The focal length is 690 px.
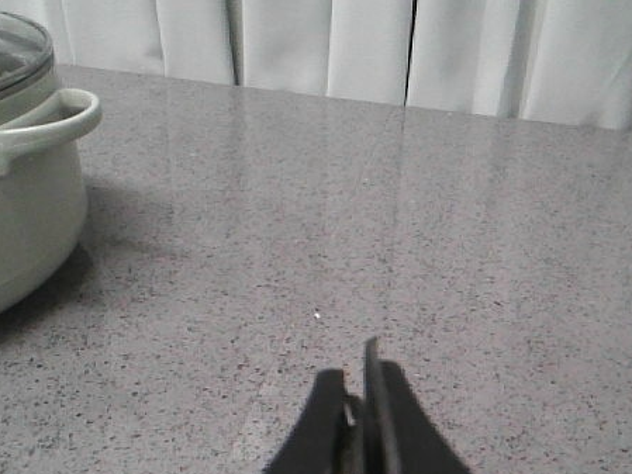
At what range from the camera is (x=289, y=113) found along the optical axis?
73.6cm

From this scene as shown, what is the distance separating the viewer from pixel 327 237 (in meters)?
0.51

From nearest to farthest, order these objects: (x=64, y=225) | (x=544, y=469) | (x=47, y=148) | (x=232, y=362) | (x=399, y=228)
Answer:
1. (x=544, y=469)
2. (x=47, y=148)
3. (x=232, y=362)
4. (x=64, y=225)
5. (x=399, y=228)

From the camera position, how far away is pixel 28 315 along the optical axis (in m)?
0.42

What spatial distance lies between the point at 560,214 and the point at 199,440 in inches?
13.83

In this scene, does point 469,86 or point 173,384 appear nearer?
point 173,384

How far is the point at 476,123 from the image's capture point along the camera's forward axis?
0.73 m

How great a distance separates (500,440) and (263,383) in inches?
4.96

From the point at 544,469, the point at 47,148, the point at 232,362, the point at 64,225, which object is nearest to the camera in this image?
the point at 544,469

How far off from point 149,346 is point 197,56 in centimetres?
49.1

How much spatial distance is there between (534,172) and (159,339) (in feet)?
1.24

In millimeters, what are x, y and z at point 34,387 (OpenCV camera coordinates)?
(-146, 78, 371)

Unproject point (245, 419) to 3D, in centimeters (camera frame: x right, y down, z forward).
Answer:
(-3.5, 9.2, 35.3)

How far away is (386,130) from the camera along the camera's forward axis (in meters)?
0.70

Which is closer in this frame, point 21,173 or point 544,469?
point 544,469

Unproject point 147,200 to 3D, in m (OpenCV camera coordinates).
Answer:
(-0.134, -0.029, 0.557)

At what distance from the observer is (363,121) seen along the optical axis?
0.72 metres

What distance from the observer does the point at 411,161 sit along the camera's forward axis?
0.64 m

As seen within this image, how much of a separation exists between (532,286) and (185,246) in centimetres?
24.3

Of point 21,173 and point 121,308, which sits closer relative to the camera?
point 21,173

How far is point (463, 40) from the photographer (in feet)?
2.37

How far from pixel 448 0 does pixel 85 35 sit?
1.397 feet

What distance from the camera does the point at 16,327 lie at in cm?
41.5
